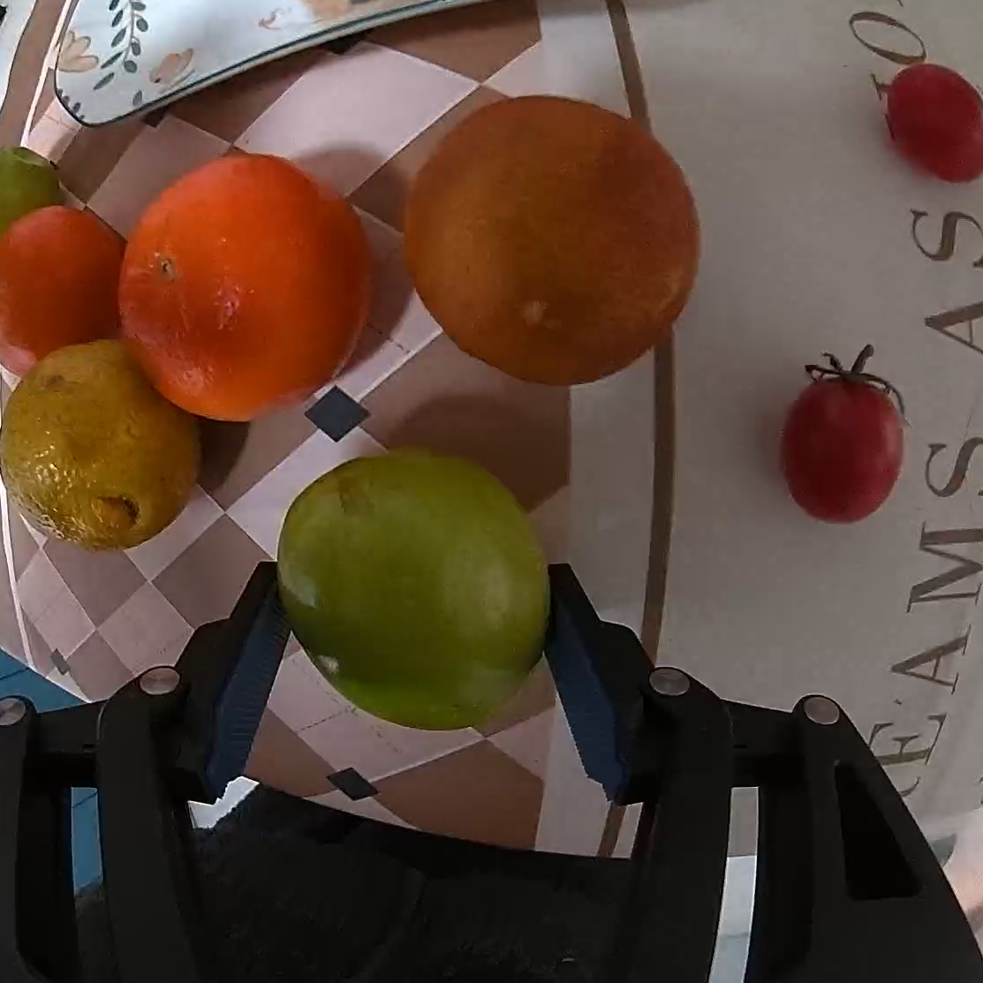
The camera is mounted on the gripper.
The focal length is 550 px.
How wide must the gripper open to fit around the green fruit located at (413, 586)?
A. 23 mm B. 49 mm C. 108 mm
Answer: B
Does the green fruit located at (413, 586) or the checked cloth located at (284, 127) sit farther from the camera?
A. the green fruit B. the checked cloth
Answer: B
